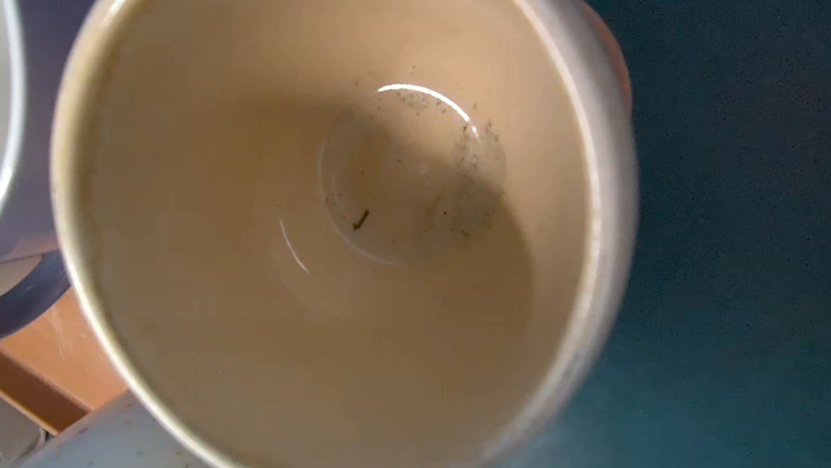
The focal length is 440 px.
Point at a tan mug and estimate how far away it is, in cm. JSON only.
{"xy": [345, 187], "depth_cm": 13.4}
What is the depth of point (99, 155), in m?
0.073
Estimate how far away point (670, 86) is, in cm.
12.7
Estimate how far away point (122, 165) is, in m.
0.076
